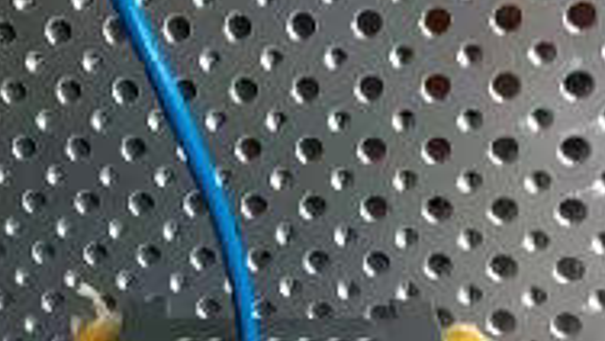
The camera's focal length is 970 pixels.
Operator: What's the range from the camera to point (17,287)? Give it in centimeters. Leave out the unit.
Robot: 35.4
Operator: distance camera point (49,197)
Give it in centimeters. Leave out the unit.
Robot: 33.7
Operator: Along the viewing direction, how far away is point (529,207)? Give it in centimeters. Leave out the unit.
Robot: 30.4
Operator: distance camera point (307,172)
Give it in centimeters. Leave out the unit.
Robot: 31.5
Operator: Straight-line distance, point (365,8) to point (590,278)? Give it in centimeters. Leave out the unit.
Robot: 11.1
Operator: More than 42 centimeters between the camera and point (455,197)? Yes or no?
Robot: no
